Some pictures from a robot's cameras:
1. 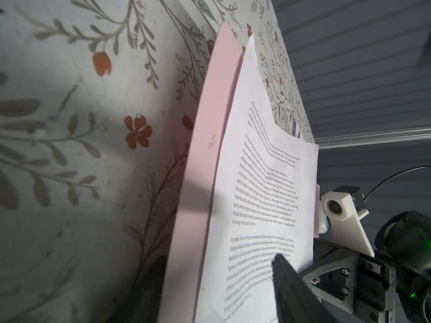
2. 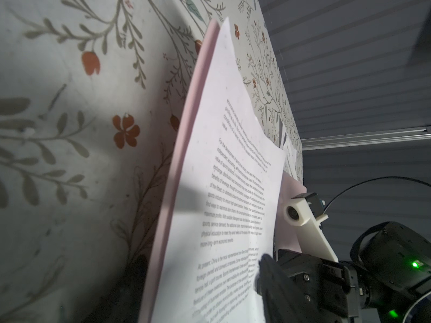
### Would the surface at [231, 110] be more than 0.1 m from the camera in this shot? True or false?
true

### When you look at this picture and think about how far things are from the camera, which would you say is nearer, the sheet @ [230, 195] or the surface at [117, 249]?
the surface at [117, 249]

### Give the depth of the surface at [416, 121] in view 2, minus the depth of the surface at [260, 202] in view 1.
0.514 m

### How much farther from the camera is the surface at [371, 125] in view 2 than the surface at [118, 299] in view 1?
0.658 m

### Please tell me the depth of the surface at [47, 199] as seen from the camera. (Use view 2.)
0.062 m

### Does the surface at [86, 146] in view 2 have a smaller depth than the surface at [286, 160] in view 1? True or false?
true

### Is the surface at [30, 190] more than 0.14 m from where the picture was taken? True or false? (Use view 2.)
false

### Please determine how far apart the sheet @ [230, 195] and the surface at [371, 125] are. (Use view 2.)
0.848 m

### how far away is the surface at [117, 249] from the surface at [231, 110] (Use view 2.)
0.110 m

